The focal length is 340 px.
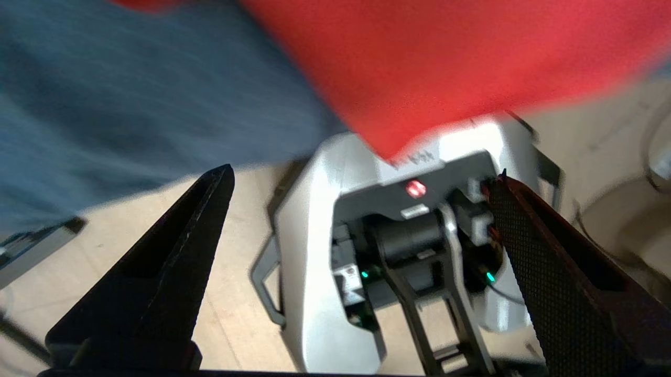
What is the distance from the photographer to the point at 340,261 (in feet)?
2.042

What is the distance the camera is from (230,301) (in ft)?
2.842

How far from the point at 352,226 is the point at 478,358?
0.313 metres

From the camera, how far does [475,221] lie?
22.72 inches

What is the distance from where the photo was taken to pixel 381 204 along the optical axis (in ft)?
1.810

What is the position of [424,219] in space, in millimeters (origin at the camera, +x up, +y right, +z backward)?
(-48, 161, -621)

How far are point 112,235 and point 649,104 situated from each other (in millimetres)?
1318

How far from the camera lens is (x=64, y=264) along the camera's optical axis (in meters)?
0.716

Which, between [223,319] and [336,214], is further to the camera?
[223,319]

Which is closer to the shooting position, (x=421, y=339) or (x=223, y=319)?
(x=421, y=339)

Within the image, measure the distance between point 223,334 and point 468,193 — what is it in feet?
2.348

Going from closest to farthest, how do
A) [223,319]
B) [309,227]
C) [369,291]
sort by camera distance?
[309,227] < [369,291] < [223,319]

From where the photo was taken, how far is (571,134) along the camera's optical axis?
0.868 metres

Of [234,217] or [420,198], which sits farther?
[234,217]

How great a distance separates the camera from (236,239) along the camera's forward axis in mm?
787

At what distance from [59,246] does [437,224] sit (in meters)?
0.742

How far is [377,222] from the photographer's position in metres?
0.617

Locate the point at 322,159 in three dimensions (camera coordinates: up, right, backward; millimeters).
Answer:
(47, -18, -480)

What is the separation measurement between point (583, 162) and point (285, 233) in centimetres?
85.8

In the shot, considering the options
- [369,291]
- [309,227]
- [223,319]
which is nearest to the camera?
[309,227]

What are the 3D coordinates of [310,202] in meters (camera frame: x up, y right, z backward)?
(-0.014, -0.036, -0.508)

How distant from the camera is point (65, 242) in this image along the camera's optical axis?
2.236 ft

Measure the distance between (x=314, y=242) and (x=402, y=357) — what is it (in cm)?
80.2
